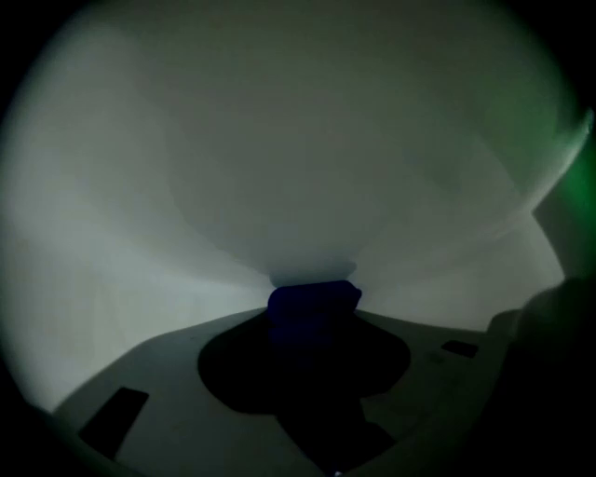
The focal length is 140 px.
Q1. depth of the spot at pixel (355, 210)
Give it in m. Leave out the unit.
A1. 0.064

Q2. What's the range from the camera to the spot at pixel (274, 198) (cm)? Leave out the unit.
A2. 6.2

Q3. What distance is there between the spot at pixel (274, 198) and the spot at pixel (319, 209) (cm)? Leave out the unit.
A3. 2.1

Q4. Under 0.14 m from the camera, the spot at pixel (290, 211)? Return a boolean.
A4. true

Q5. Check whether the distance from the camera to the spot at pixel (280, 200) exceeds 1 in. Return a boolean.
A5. true

